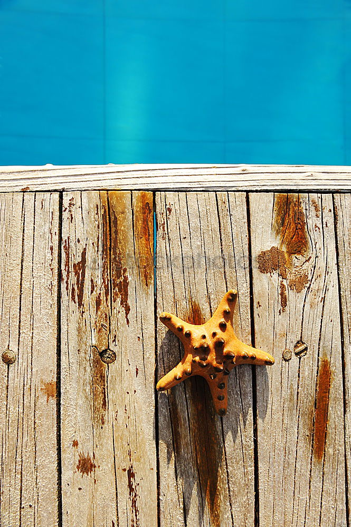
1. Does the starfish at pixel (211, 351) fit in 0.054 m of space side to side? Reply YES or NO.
NO.
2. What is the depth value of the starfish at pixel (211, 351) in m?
Somewhere near 0.411 m.
